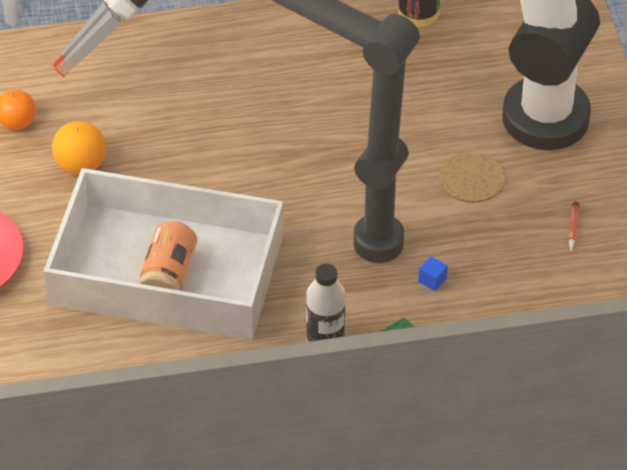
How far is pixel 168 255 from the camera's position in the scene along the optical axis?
367.4cm

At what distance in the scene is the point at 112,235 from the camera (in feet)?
12.405

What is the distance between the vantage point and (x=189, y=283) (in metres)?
3.722

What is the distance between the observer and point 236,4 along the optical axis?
13.455 ft

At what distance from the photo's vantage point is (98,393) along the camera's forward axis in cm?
302.9

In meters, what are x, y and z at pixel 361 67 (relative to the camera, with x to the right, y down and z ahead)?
(0.075, -0.259, 4.011)

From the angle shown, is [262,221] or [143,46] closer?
[262,221]

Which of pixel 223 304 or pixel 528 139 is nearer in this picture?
pixel 223 304

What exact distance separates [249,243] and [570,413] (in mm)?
713

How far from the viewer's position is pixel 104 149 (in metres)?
3.839

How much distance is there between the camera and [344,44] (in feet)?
13.268

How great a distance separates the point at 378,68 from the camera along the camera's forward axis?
11.331 feet

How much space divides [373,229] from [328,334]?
0.198 meters

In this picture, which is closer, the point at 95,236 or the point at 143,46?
the point at 95,236

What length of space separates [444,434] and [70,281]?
0.688 m

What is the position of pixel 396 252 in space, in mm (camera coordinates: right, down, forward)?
(121, 25, 3747)

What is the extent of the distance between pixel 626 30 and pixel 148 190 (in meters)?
1.461
